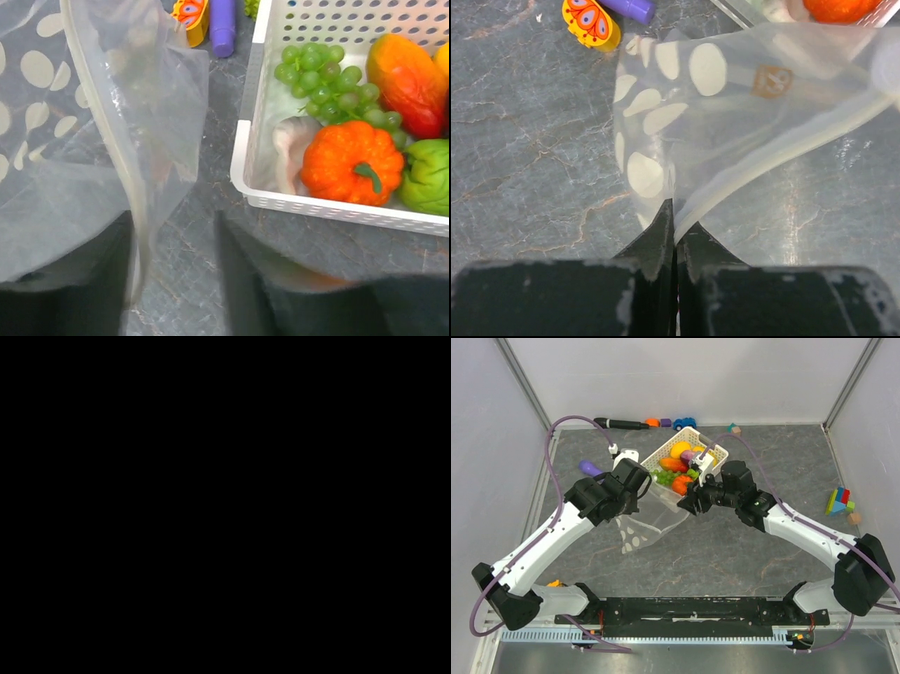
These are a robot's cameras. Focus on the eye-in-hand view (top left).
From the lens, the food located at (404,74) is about 29 cm away.
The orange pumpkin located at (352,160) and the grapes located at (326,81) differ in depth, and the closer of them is the orange pumpkin.
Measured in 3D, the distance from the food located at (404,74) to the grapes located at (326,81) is 7 cm.
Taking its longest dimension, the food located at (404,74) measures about 10 cm.
